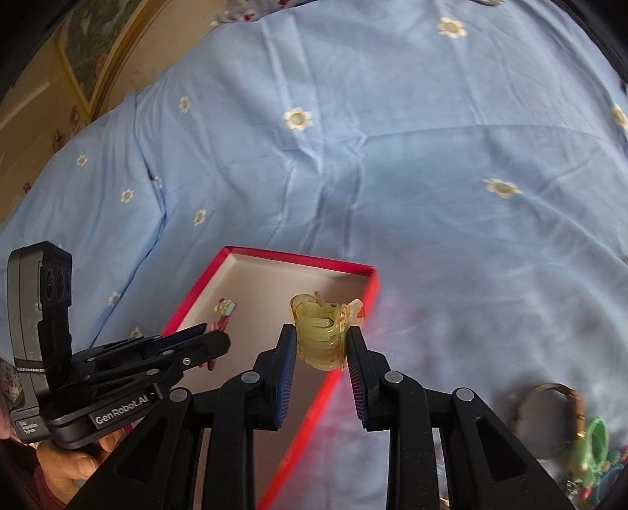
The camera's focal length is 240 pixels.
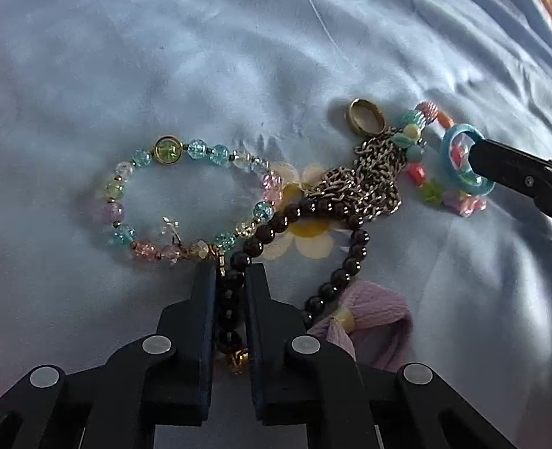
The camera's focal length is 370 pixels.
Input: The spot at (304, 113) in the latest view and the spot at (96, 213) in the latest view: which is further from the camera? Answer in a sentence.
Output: My answer is the spot at (304, 113) in the latest view.
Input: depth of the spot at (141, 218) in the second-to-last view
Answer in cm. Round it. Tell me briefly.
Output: About 58 centimeters.
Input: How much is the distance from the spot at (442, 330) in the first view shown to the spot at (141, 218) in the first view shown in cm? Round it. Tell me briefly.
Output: 79 centimeters
